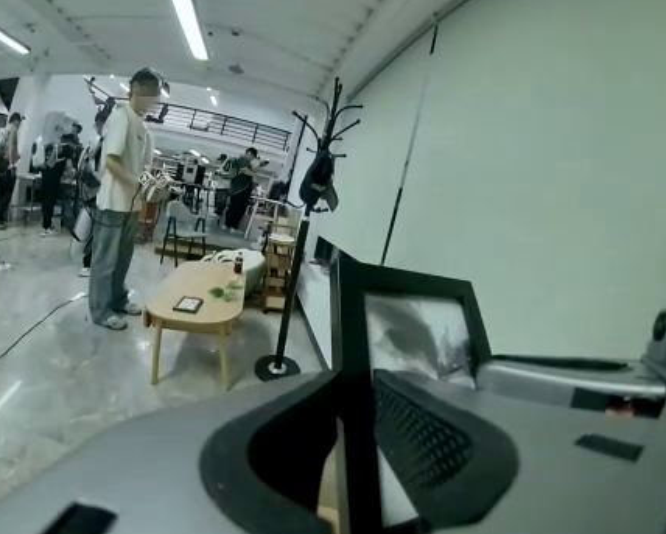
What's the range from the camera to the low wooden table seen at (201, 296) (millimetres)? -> ~1225 millimetres.
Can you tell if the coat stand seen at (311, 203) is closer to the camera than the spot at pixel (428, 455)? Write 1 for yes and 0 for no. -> 0
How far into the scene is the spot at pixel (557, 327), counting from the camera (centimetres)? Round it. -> ~47 centimetres.
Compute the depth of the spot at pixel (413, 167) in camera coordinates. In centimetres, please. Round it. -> ~122 centimetres.
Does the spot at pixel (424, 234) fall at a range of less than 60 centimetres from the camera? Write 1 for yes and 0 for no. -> 0
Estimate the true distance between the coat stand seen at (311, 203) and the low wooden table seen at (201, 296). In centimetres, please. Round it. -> ~79 centimetres.
